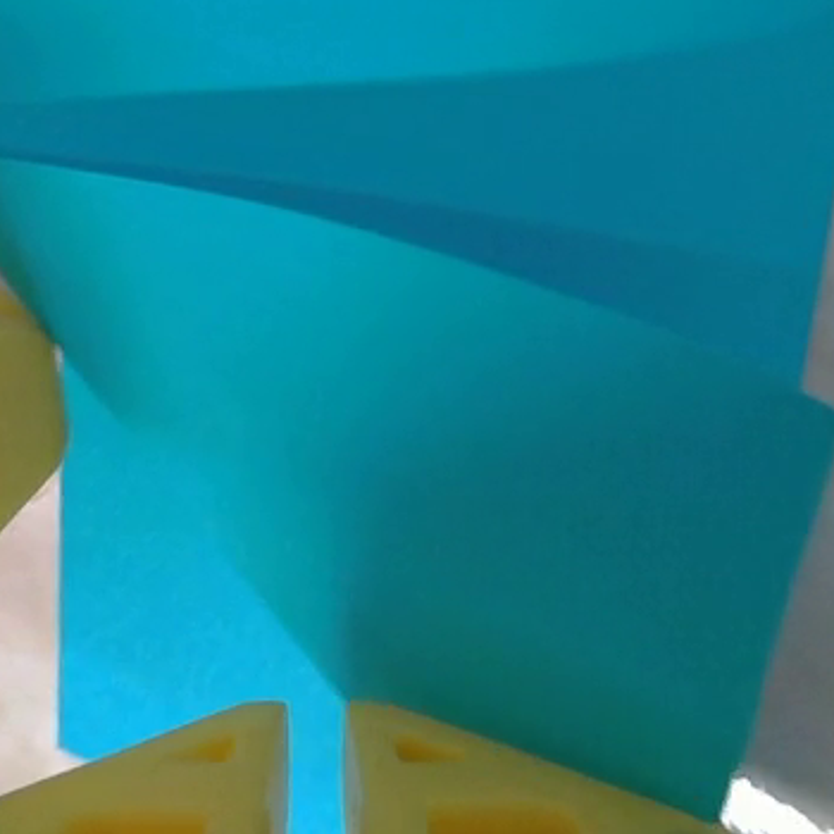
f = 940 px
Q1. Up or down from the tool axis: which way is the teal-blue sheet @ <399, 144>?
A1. up

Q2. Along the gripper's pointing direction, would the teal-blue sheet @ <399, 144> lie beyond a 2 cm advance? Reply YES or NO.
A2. YES

